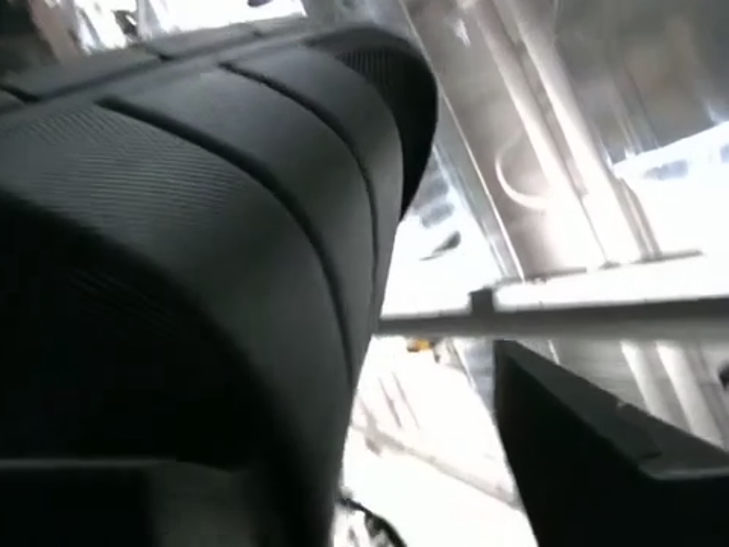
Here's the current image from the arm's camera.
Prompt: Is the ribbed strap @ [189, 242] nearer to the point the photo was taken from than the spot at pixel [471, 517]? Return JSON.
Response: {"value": true}

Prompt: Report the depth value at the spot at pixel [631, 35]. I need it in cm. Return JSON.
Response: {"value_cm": 115}

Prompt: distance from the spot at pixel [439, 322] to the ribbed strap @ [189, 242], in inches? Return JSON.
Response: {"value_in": 79}

